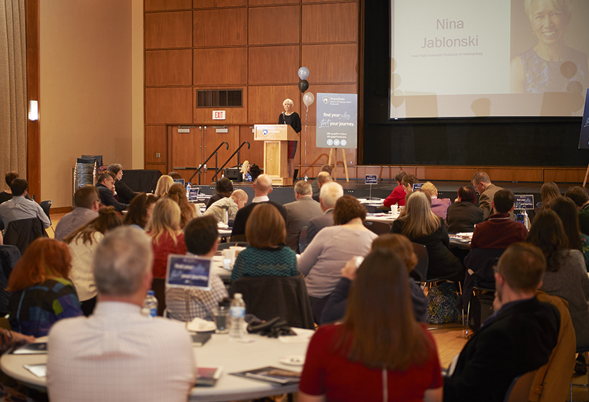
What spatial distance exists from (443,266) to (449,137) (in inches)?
368

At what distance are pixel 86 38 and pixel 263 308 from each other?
1307 centimetres

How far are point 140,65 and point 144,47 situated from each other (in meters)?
0.57

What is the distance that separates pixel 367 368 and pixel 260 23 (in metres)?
13.8

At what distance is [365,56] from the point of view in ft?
45.5

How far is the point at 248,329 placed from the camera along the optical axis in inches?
95.7

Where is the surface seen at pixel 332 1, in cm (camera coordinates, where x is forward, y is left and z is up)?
(1368, -96, 500)

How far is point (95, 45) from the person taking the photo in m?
14.3

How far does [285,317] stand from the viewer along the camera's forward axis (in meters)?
2.98

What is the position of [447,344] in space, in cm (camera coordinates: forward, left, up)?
(472, -133, -124)

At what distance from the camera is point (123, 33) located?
1523cm

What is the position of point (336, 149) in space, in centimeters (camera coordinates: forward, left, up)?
(1294, -99, 122)

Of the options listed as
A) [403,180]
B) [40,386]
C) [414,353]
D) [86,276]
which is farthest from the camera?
[403,180]

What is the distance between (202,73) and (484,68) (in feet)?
23.7

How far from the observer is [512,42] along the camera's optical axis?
40.7 feet

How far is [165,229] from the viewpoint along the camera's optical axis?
11.7ft

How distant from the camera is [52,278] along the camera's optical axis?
2.39 metres

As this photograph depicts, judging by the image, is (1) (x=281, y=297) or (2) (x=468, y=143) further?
(2) (x=468, y=143)

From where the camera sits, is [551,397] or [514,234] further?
[514,234]

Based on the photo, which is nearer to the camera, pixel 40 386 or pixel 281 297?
pixel 40 386

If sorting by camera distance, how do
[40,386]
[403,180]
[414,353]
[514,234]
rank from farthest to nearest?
[403,180], [514,234], [40,386], [414,353]

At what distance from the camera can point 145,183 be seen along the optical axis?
43.5 feet

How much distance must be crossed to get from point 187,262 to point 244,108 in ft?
41.1
